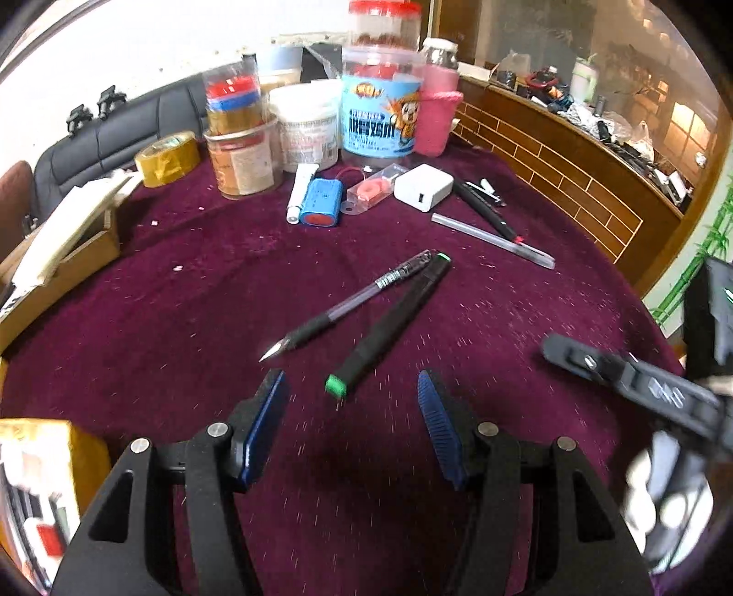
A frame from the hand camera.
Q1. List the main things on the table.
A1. Pens, tape rolls, plastic tubs, a white charger-like block, a pink container, boxes

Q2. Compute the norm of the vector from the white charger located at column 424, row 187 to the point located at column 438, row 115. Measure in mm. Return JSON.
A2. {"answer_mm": 148}

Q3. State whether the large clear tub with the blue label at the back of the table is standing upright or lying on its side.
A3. The tub is standing upright.

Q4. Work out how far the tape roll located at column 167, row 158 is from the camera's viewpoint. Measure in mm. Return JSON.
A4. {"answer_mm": 311}

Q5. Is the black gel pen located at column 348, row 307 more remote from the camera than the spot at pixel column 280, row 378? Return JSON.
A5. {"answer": true}

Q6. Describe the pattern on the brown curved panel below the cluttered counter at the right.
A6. It has a brick pattern of brown rectangles outlined by light lines.

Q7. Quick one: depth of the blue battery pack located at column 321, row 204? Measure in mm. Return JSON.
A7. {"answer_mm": 259}

